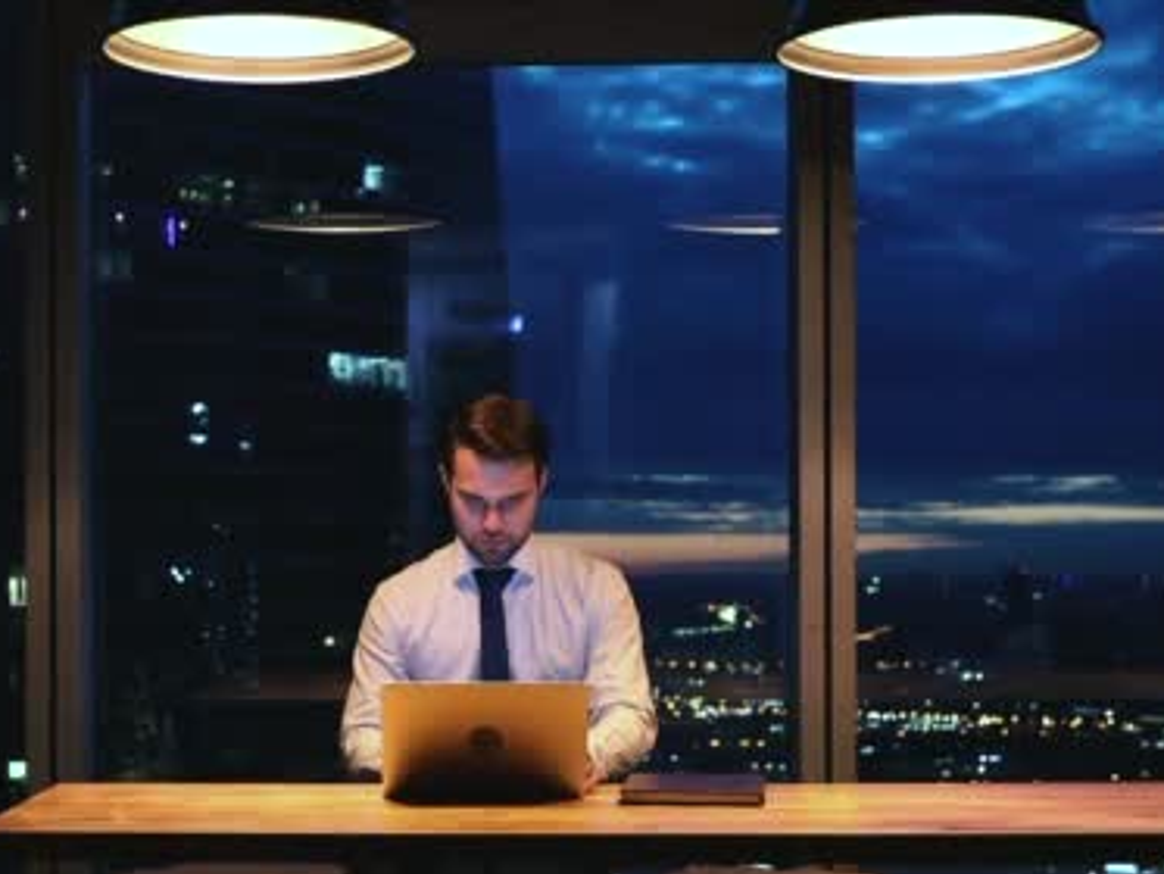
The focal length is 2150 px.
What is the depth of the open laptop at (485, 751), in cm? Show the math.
Edge pixels: (380, 744), (589, 741)
Physical size ~ 29.9 cm
Size in the image = sqrt((589 - 380)**2 + (744 - 741)**2) = 209 px
Distance = focal length * physical size / size in the image = 2150 * 29.9 / 209 = 307.6 cm
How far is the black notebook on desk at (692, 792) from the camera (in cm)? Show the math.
Edge pixels: (620, 789), (765, 789)
Physical size ~ 21.2 cm
Size in the image = 765 - 620 = 145 px
Distance = focal length * physical size / size in the image = 2150 * 21.2 / 145 = 314.3 cm
